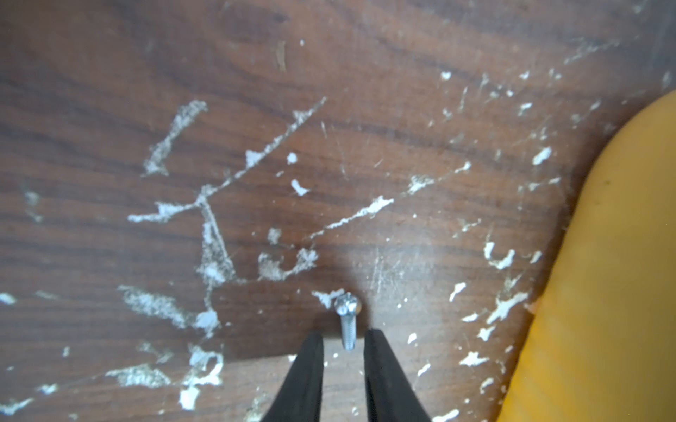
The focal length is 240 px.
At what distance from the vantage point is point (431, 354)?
111 millimetres

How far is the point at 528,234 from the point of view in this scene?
101mm

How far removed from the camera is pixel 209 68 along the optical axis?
0.210 ft

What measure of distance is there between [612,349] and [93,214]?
0.555 ft

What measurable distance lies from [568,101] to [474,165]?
0.134ft

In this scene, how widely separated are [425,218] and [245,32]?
0.259ft

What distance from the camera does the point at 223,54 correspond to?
6.4 centimetres

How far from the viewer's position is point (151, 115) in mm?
65

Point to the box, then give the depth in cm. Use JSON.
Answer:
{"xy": [604, 292], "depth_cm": 8.3}

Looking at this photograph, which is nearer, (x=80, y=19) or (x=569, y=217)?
(x=80, y=19)

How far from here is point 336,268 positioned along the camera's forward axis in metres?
0.089

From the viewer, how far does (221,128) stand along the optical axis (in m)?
0.069

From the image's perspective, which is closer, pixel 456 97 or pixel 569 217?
pixel 456 97

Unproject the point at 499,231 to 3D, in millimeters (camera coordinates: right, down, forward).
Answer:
(65, 9, 98)

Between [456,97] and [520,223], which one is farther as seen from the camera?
[520,223]

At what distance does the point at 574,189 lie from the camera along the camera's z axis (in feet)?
0.323

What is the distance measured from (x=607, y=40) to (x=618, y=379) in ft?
0.352

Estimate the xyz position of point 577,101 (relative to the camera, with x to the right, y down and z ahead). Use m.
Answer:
(0.087, -0.037, 0.087)
